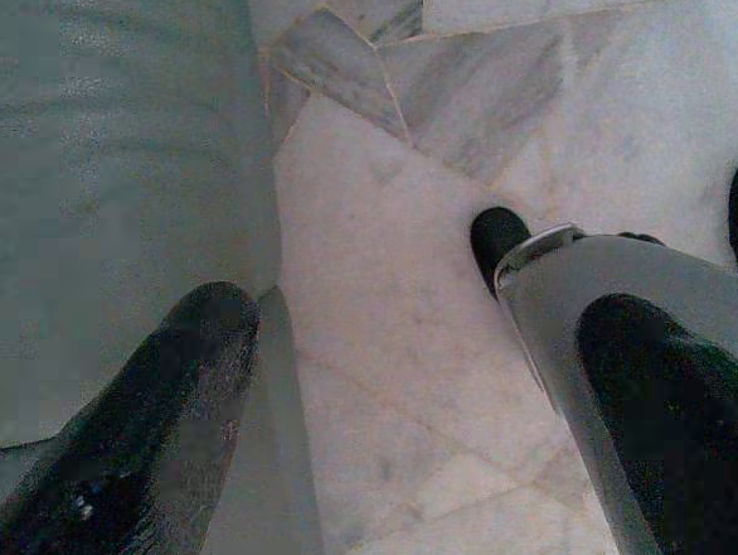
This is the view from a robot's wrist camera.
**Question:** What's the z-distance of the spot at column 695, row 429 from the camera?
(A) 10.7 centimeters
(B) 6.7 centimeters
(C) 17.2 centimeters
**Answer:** (B)

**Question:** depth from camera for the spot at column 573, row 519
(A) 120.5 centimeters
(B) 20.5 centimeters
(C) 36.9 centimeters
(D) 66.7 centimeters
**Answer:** (D)

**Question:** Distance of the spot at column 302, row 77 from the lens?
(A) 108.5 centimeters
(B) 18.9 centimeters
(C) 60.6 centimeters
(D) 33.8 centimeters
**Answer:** (C)

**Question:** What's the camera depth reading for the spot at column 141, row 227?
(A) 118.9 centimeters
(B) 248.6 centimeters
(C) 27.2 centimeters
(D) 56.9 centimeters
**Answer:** (C)

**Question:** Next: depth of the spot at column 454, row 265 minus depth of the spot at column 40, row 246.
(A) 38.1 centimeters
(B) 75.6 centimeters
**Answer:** (A)

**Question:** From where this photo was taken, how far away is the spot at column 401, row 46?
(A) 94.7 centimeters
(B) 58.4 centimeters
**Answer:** (B)

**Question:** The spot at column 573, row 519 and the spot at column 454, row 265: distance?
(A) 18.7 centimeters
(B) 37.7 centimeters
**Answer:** (B)

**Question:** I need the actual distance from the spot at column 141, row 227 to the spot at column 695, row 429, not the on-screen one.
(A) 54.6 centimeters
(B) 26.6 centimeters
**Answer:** (B)

